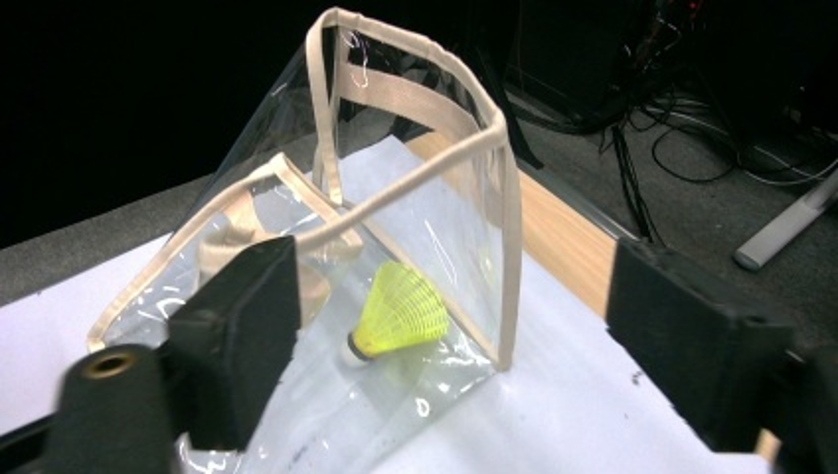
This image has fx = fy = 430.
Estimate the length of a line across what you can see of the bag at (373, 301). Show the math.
Actual size ≈ 24.5 cm
Edges: (212, 184), (481, 380)
Size in pixels = √((481 − 212)² + (380 − 184)²) = 333 px
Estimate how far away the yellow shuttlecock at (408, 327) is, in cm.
29.4
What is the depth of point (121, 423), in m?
0.048
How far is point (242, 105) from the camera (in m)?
1.192
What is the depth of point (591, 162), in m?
1.448
